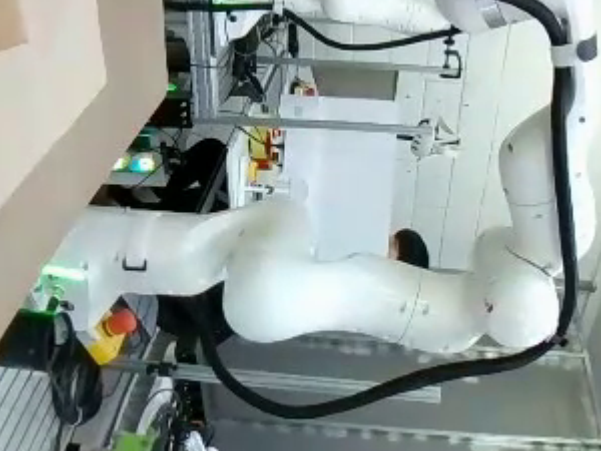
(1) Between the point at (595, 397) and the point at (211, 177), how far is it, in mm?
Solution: Approximately 2251 mm.
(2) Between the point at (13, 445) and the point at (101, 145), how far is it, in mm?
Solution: Approximately 446 mm.
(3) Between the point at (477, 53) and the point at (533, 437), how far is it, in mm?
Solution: Approximately 1761 mm.
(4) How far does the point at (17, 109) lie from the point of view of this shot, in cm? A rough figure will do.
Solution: I'd say 44 cm.
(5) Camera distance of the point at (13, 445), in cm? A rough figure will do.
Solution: Estimated at 94 cm.
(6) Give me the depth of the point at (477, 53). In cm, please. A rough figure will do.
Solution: It's roughly 307 cm from the lens.
